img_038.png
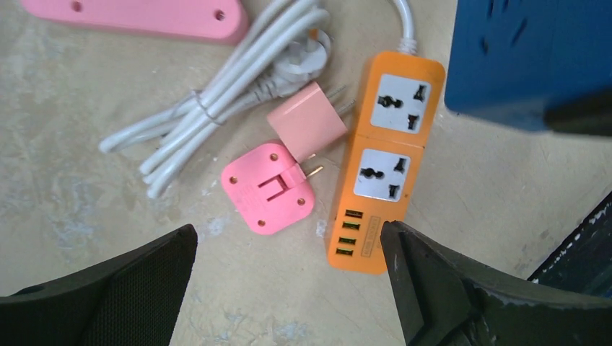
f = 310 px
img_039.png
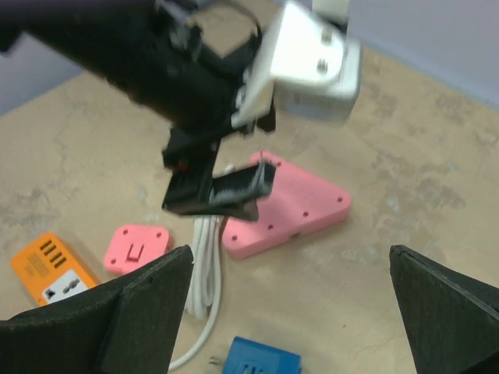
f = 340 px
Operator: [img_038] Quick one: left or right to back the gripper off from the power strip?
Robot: left
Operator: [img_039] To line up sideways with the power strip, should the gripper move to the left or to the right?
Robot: left
